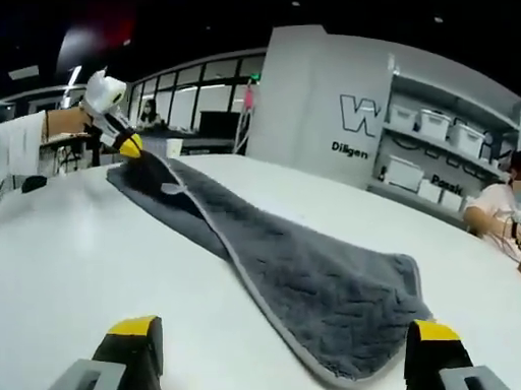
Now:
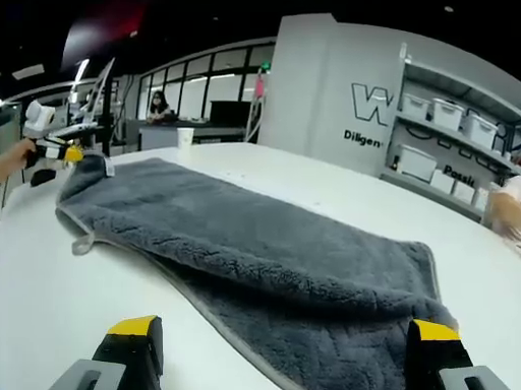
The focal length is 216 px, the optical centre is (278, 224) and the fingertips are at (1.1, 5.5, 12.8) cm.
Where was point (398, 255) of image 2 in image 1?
[382, 266]
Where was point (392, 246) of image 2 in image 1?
[376, 258]
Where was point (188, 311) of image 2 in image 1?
[185, 311]
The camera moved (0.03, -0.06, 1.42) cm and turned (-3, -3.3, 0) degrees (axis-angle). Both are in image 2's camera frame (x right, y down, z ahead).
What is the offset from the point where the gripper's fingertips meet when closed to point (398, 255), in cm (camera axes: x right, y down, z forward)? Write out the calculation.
Same point in image 1: (382, 266)
Lens distortion: too large to triangulate
Depth ~ 28.3 cm
Right of the camera ~ 17.7 cm
Down from the camera ~ 4.6 cm
Offset = (right, down, depth) - fingertips = (17.7, 4.6, 28.3) - (1.1, 5.5, 12.8) = (16.6, -0.9, 15.5) cm
Between the fingers? no
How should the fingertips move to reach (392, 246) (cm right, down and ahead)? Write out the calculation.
Same point in image 1: (376, 258)
Lens distortion: too large to triangulate
Depth ~ 30.4 cm
Right of the camera ~ 17.8 cm
Down from the camera ~ 3.4 cm
Offset = (right, down, depth) - fingertips = (17.8, 3.4, 30.4) - (1.1, 5.5, 12.8) = (16.7, -2.1, 17.6) cm
Between the fingers? no
